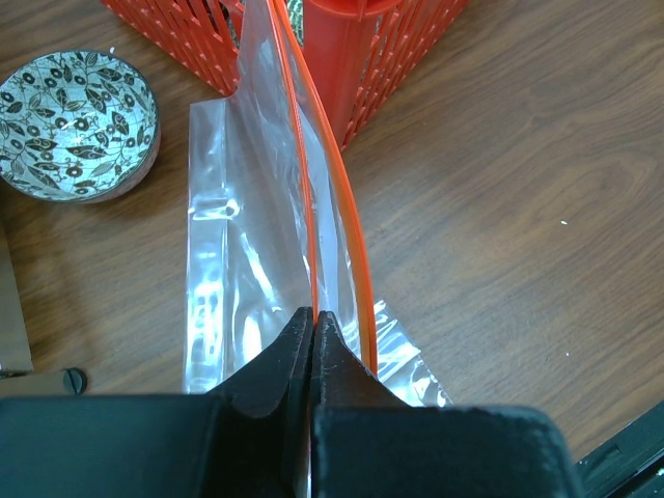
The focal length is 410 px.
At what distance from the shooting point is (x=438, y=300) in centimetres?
32.9

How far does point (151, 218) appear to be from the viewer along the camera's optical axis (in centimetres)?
32.8

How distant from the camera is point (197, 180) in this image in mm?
336

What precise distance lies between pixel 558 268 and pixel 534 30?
0.765ft

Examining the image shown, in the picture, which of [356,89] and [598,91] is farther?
[598,91]

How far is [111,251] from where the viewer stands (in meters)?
0.32

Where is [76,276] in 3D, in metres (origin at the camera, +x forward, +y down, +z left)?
(0.315, 0.019, 0.207)

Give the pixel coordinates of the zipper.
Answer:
(342, 197)

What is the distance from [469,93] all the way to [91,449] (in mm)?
399

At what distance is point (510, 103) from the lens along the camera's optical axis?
370mm

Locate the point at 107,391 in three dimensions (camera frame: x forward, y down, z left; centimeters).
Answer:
(30.0, 10.4, 17.3)

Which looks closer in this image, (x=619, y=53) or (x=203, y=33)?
(x=203, y=33)

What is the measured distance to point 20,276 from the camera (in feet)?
1.02

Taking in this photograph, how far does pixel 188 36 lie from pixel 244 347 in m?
0.23

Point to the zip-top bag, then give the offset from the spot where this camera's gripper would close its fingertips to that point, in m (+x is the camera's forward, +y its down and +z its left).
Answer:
[249, 239], offset (0.175, -0.035, 0.063)

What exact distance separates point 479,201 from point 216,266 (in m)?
0.23

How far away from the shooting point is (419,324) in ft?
1.06

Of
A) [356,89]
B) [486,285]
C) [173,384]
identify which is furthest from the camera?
[486,285]

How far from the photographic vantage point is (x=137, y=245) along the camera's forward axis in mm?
323
